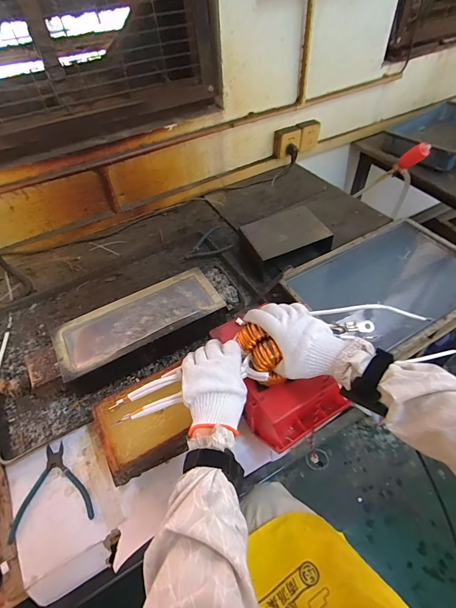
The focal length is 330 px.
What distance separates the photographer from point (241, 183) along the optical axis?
3.913ft

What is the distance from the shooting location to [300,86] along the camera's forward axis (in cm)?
110.0

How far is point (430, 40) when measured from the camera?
1.309 meters

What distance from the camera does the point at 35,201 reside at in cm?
93.6

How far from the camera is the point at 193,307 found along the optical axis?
27.25 inches

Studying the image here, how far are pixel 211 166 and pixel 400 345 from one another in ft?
2.765

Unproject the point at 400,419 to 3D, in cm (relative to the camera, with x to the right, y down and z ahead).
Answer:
(20.0, 13.3, 37.6)

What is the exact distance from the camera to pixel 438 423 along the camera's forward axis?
0.340 m

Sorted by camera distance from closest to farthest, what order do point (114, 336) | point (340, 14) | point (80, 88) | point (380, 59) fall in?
point (114, 336) → point (80, 88) → point (340, 14) → point (380, 59)

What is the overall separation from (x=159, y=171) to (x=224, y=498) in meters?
0.966

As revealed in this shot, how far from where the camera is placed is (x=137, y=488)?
1.812 ft

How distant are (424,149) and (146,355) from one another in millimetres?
1183

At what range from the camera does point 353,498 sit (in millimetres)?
1262

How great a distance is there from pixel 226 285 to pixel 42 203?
2.082 ft

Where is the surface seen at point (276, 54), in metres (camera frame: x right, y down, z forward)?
(0.150, -0.769, 1.004)

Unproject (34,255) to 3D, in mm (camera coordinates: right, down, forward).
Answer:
(-580, -145, 974)

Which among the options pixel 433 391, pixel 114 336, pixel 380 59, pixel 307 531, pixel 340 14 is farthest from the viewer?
pixel 380 59

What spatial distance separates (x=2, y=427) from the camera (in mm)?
630

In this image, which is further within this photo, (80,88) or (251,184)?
(251,184)

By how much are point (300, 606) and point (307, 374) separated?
334 mm

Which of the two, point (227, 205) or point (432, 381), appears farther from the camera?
point (227, 205)

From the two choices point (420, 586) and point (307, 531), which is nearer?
point (307, 531)

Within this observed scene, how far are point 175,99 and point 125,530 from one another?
3.406 feet
